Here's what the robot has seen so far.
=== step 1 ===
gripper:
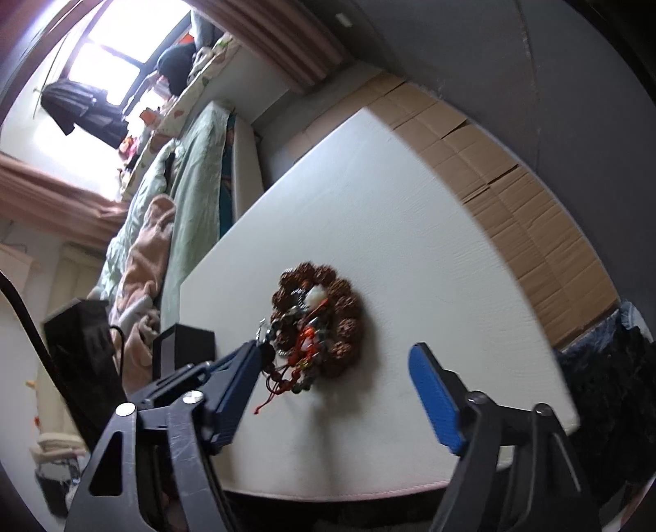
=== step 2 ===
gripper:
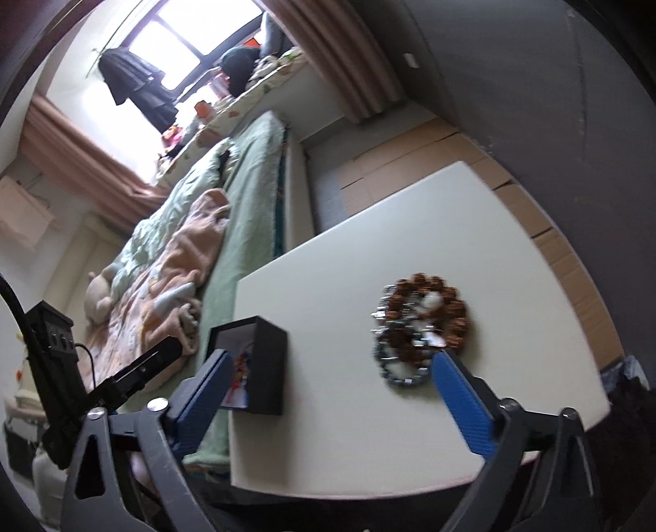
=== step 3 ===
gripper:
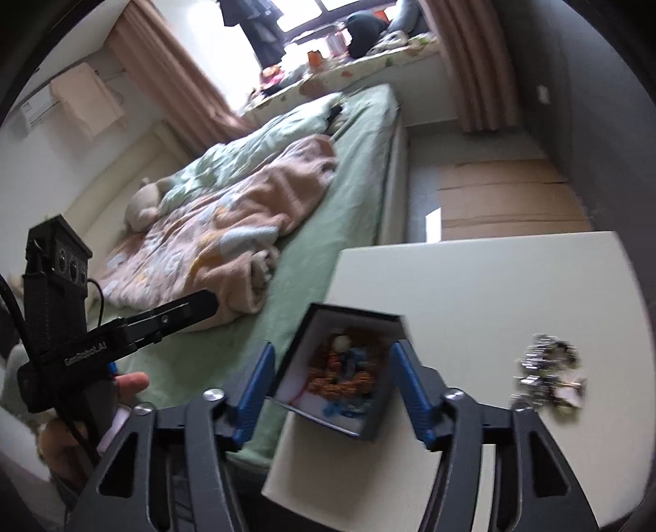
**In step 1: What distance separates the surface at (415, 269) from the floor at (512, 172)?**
64.5cm.

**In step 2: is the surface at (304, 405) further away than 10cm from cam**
Yes.

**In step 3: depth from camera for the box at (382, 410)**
21.5cm.

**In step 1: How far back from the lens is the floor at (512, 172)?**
52.9cm.

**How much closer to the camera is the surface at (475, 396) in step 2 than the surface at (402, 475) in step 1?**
6.2cm.

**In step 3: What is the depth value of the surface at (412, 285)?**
30.8cm.

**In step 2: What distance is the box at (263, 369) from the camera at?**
28.1cm.

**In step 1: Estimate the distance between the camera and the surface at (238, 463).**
22.8cm.

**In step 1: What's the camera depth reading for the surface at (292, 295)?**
22.0cm.

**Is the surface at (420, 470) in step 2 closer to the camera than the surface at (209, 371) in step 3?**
Yes.

